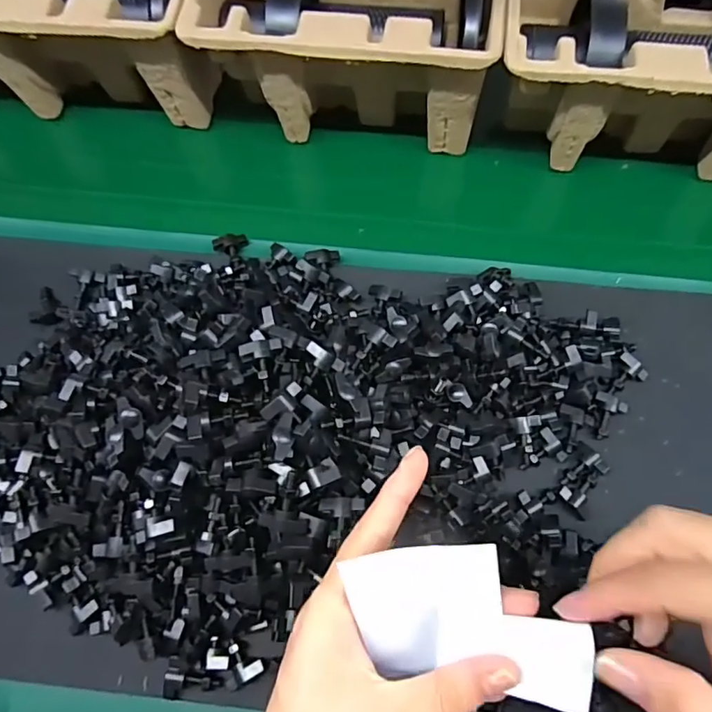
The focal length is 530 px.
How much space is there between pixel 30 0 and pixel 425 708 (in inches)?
20.05

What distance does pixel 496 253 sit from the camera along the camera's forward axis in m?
0.527

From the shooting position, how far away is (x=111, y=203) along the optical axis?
513 mm

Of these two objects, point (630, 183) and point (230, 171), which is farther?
point (230, 171)

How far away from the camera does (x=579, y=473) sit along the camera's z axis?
34.1cm

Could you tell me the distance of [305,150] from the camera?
1.629 ft

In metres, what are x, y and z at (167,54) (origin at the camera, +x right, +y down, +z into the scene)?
(-0.138, -0.224, 0.412)

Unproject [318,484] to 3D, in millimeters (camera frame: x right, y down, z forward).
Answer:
(-19, 70, 289)

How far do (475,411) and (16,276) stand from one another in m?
0.361

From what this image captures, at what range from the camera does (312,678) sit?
20.4 cm

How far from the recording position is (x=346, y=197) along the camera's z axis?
521 millimetres

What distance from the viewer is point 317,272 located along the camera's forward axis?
39.6 cm

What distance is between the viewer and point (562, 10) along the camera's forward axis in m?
0.419

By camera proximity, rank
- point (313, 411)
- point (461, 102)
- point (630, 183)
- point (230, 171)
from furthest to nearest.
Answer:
point (230, 171)
point (630, 183)
point (461, 102)
point (313, 411)

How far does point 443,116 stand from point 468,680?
1.262 feet

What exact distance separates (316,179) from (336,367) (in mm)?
253

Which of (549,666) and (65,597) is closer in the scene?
(549,666)

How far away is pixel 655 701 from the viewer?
163 mm

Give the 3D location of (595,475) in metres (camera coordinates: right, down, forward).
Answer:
(0.160, 0.079, 0.340)

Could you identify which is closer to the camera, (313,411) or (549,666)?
(549,666)

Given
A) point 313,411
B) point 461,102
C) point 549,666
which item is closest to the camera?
point 549,666

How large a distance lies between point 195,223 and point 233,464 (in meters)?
0.317

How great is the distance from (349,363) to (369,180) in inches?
9.49
